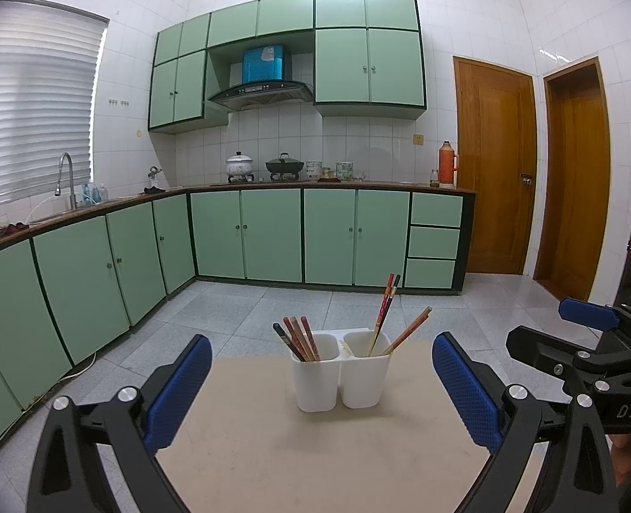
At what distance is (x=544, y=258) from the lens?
1.955 m

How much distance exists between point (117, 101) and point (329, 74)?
1.708 m

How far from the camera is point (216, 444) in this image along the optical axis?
0.324 metres

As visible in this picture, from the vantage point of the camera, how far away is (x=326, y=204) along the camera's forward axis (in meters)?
1.817

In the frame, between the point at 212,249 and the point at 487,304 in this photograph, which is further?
the point at 212,249

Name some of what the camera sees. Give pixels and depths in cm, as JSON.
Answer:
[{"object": "white utensil holder", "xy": [339, 372], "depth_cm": 38.2}, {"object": "beige table", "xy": [277, 466], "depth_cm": 29.8}]

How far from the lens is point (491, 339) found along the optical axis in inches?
51.42

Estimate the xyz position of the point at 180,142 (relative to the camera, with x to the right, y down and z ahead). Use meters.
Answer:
(-1.387, -1.162, 2.396)

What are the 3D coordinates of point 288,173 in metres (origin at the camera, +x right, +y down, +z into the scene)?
(-0.214, -0.647, 2.085)

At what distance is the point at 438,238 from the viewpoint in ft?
5.729

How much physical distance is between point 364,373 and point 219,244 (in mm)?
1898

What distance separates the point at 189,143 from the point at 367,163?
5.754ft

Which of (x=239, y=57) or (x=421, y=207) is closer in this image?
(x=421, y=207)

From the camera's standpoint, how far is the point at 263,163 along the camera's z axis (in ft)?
7.642

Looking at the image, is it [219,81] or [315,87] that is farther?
[219,81]

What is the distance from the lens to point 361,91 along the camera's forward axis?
1.617 meters

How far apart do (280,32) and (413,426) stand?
2334mm

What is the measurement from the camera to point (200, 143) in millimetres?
2367
